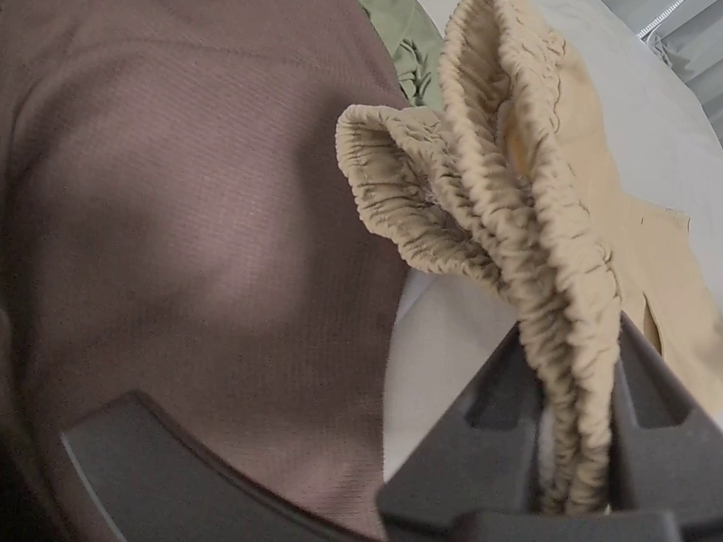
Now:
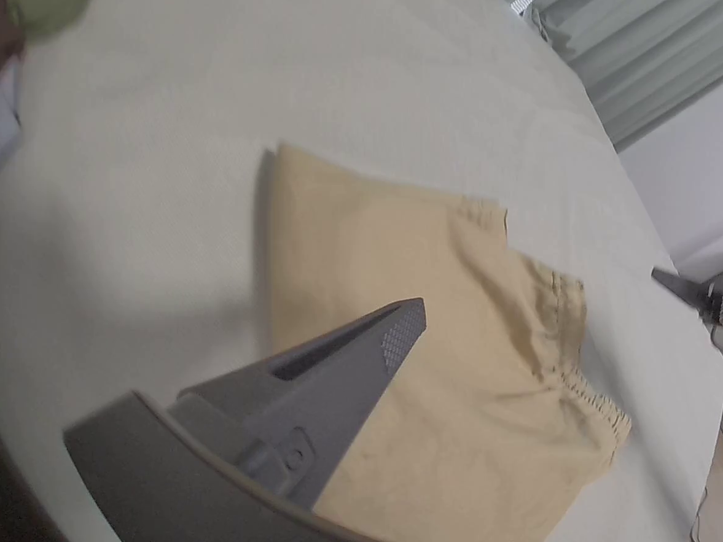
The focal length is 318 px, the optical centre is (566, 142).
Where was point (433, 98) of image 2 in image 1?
[631, 140]
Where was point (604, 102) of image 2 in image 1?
[719, 118]
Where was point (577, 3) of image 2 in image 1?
[696, 29]
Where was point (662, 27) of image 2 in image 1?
out of view
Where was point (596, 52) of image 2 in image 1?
[712, 72]
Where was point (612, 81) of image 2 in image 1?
out of view
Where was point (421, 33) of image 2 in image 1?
[609, 88]
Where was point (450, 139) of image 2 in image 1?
[646, 169]
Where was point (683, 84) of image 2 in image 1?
out of view
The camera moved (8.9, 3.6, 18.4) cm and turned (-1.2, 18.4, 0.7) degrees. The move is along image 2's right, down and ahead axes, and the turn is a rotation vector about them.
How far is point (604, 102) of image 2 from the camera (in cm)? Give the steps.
Match in image 1: (719, 118)
Lens distortion: too large to triangulate
Depth ≈ 185.3 cm
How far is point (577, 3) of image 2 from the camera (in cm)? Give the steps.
Match in image 1: (696, 29)
Lens distortion: too large to triangulate
Depth ≈ 130.2 cm
